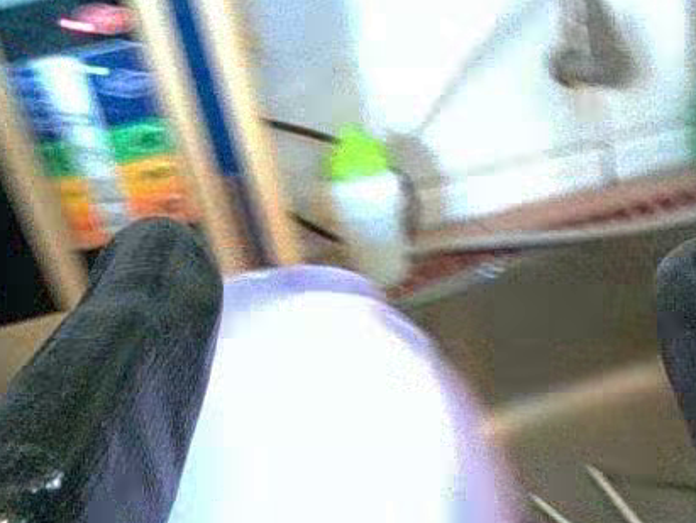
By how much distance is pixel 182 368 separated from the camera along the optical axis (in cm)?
8.3

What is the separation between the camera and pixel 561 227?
53.1 cm

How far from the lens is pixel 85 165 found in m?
0.37

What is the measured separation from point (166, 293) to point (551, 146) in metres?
0.56

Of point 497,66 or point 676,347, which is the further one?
point 497,66

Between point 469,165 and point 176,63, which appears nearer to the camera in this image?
point 176,63

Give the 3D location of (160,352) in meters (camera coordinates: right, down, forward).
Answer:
(-0.020, 0.010, 0.076)

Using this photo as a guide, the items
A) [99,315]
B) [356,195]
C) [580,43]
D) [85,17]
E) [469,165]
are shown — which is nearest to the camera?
[99,315]

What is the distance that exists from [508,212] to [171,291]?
1.739ft

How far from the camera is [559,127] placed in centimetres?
58.6

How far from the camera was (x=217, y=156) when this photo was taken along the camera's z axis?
0.38 metres

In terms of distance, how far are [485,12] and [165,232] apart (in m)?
0.51

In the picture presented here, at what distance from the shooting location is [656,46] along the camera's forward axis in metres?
0.58

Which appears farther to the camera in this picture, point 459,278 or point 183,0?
point 459,278

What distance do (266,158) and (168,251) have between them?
0.31m

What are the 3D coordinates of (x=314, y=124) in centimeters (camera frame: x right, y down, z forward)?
(-2.7, -11.1, 55.3)

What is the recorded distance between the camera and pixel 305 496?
0.638 ft

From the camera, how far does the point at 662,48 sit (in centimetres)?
57.8

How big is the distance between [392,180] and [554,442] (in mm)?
241

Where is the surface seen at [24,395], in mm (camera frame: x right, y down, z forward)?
(-30, 12, 64)

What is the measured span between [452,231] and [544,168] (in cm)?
10.6

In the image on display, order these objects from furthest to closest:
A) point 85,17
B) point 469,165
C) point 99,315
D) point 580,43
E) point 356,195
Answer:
1. point 469,165
2. point 580,43
3. point 356,195
4. point 85,17
5. point 99,315

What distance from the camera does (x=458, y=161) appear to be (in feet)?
1.90
